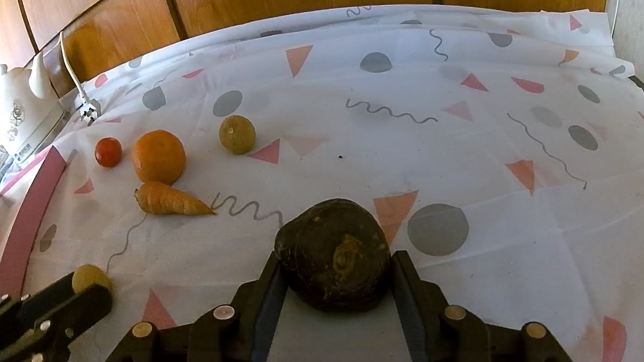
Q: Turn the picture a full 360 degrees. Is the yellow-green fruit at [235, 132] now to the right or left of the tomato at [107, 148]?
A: right
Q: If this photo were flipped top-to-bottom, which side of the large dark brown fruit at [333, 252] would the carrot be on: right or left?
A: left
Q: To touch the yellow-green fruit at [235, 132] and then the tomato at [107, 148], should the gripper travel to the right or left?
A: left
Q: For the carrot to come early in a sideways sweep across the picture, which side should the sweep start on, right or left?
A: left
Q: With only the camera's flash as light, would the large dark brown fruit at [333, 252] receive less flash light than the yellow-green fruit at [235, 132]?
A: no
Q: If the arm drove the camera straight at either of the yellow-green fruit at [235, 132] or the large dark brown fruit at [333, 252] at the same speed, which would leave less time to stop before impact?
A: the large dark brown fruit
